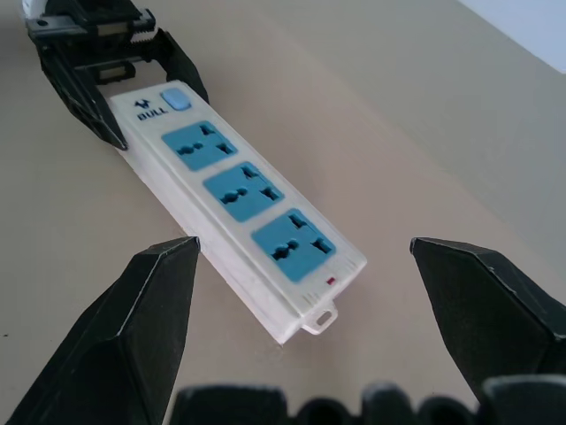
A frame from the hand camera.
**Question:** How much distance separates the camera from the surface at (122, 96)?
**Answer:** 8.8 in.

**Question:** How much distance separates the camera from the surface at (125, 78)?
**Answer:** 10.7 in.

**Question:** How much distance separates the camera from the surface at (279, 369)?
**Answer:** 7.5 in.

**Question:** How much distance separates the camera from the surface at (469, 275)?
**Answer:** 3.0 in.

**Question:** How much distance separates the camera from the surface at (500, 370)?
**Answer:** 2.6 in.

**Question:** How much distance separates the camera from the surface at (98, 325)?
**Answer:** 2.4 in.

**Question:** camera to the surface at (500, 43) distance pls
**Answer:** 18.6 in.

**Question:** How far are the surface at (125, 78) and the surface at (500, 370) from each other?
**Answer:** 11.6 in.

